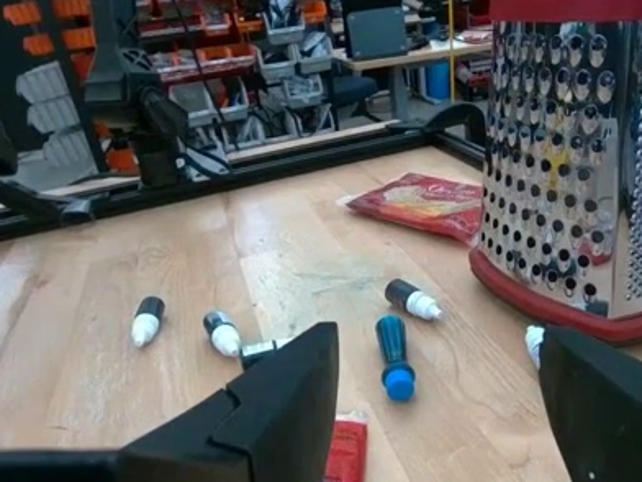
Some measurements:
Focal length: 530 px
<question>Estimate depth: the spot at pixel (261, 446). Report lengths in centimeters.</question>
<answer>6.2 cm</answer>
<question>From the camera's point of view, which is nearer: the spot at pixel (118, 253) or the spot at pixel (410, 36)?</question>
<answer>the spot at pixel (118, 253)</answer>
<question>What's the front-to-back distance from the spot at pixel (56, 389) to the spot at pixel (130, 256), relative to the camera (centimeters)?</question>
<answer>18.3 cm</answer>
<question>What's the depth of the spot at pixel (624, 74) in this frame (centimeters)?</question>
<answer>24.8 cm</answer>
